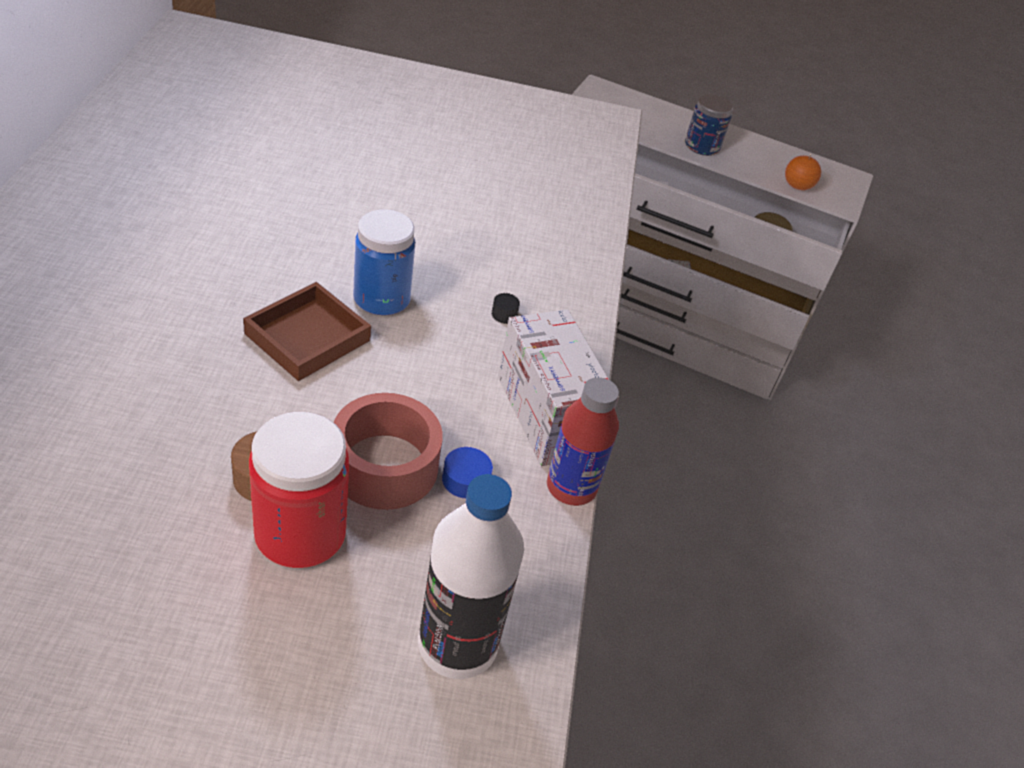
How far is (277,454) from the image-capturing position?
755mm

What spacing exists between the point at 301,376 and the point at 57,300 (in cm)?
26.9

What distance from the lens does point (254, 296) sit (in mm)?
1048

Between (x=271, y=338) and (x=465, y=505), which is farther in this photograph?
(x=271, y=338)

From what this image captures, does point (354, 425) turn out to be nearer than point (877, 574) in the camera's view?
Yes

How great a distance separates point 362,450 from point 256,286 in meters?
0.254

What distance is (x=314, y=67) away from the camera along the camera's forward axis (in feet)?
4.574

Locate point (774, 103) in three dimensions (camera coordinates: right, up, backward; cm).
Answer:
(92.5, 98.8, -346.3)

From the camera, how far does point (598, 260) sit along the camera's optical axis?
1180 mm

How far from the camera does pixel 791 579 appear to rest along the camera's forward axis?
203.4 centimetres

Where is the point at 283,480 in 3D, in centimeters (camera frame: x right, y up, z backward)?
(-17.2, -7.3, -74.2)

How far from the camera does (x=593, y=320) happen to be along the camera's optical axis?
110.2 cm

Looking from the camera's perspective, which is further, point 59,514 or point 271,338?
point 271,338

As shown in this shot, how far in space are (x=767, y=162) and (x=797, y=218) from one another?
5.59 inches

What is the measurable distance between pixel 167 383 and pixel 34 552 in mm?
209

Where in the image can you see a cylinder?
(464,469)

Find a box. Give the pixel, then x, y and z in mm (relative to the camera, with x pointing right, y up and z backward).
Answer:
(545,374), at (31, 9, -910)

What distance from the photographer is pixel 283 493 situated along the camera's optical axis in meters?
0.752

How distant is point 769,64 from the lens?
12.042ft
